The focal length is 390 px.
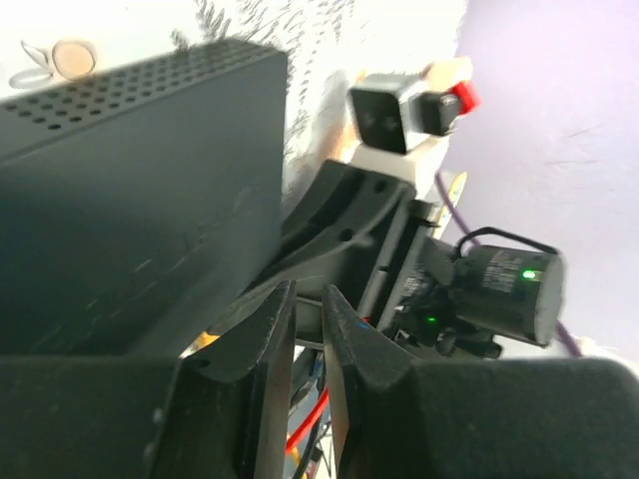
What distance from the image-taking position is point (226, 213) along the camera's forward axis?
5.71 inches

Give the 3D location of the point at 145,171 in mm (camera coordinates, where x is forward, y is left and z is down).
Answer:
(103, 44, -19)

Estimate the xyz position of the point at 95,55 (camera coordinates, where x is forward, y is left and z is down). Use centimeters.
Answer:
(10.3, 5.8, -5.0)

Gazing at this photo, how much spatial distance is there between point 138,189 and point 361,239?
12.8 centimetres

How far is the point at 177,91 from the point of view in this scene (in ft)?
0.334

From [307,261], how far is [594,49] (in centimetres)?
52.6

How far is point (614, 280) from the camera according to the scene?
615 millimetres

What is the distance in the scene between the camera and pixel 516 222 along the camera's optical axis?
0.647 m

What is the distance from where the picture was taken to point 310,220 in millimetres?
221

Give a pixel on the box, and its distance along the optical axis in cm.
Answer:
(140, 200), 10.5 cm

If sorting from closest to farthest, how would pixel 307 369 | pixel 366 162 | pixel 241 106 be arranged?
pixel 241 106 < pixel 366 162 < pixel 307 369

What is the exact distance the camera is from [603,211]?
57.5cm

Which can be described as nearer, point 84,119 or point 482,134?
point 84,119

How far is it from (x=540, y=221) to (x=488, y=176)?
111 millimetres

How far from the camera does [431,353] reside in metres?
0.313

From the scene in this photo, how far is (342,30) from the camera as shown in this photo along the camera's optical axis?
0.223 metres

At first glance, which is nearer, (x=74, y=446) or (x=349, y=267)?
(x=74, y=446)

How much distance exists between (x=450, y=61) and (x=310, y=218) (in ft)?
1.010
